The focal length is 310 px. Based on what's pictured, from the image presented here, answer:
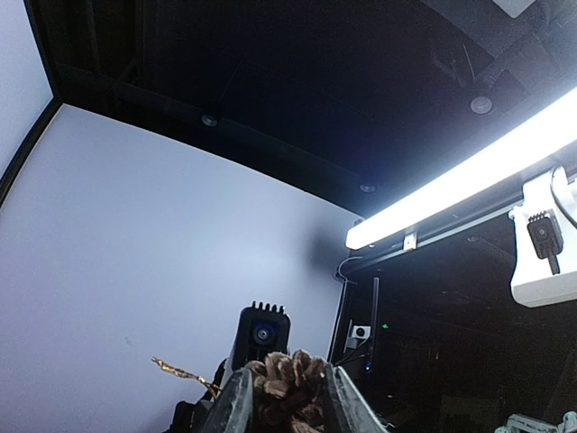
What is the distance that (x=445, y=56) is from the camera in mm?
1754

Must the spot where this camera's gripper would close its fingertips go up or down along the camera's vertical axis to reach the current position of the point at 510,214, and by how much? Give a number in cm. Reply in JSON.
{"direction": "up", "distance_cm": 5.9}

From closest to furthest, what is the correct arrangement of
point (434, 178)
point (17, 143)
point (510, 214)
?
point (510, 214), point (434, 178), point (17, 143)

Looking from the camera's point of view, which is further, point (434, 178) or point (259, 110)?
point (259, 110)

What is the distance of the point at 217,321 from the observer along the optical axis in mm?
716

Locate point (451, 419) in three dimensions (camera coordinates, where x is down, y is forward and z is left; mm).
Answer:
(2650, 3028, -2235)

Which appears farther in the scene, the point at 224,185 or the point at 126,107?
the point at 126,107

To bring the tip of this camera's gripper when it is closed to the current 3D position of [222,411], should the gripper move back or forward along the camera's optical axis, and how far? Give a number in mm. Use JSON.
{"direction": "back", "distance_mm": 25}

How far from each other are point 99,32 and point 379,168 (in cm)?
294.6

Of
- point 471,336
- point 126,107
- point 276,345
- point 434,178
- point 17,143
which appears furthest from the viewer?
point 471,336

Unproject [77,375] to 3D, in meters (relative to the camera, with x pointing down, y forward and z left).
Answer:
(0.375, 0.558, 0.484)

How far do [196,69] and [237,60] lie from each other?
0.460 m

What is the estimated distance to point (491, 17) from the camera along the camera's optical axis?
125.5 cm

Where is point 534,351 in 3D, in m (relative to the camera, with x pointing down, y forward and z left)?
(2.145, 3.476, -4.071)

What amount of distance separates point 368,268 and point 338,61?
1973 millimetres

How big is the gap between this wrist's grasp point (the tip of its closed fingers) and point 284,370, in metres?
0.008

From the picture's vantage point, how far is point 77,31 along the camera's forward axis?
6.463ft

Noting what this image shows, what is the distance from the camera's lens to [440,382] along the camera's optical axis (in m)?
4.136

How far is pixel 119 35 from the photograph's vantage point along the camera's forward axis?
233.4cm

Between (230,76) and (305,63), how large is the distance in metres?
0.727

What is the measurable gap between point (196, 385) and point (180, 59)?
2.783m

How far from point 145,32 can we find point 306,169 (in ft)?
6.211

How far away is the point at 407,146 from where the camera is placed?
102.74 inches

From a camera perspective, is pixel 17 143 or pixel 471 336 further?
pixel 471 336

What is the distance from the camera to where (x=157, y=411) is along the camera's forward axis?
0.594m

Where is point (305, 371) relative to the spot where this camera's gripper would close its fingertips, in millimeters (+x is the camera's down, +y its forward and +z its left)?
(-1, 6, -6)

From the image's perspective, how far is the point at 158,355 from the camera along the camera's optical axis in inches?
25.30
